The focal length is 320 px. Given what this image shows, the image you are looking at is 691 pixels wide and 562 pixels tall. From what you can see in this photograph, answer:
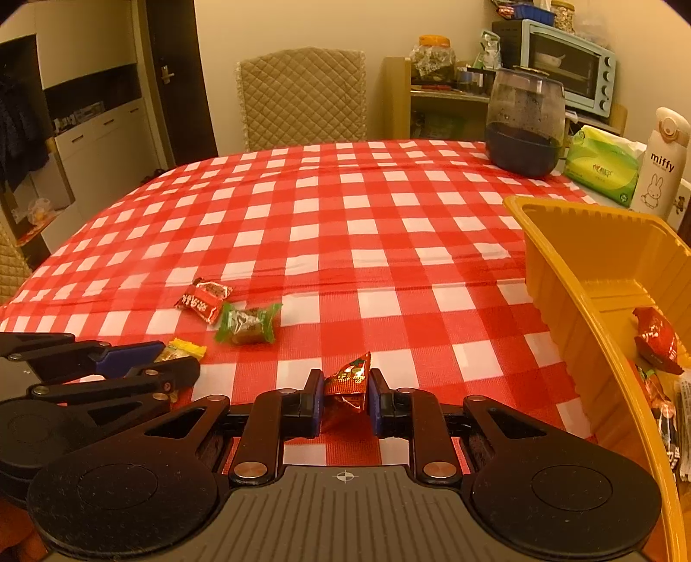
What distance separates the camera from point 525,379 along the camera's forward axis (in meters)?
0.17

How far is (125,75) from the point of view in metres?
1.83

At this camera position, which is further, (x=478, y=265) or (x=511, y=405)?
(x=478, y=265)

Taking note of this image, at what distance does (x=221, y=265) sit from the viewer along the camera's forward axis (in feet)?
0.89

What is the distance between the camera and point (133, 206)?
40.3cm

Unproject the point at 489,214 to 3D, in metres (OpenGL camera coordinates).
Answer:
(0.159, 0.092, -0.319)

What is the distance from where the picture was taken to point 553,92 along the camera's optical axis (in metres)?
0.32

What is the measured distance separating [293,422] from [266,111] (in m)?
1.11

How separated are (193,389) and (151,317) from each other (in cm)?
8.8

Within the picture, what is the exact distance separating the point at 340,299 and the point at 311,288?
2.6 cm

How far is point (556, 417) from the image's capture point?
0.15m

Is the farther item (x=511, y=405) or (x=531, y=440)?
(x=511, y=405)

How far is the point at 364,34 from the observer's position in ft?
3.04

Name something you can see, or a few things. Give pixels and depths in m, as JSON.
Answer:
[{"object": "orange tray", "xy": [561, 268], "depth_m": 0.148}, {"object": "red packet", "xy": [348, 383], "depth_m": 0.132}]

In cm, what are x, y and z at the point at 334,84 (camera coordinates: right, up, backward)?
(-3.0, 71.2, -90.9)

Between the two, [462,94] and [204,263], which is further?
[462,94]

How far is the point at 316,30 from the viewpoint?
0.92m

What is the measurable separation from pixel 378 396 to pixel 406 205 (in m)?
0.27
